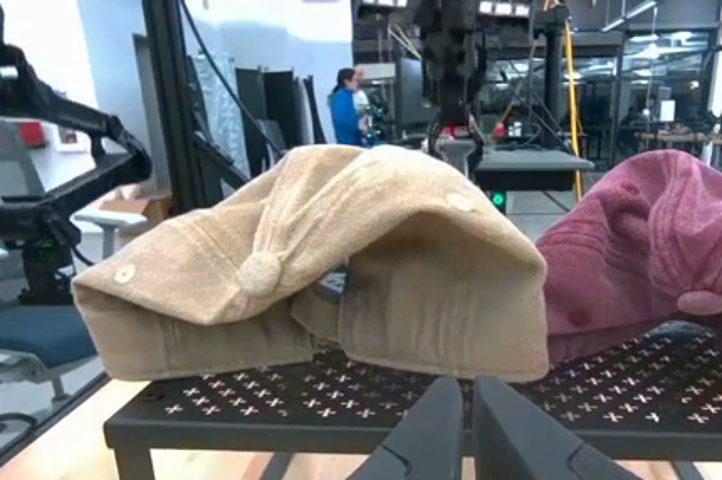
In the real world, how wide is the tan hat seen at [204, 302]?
Somewhere near 9.8 cm.
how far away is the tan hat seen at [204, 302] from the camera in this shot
I'd estimate 21.3 cm.
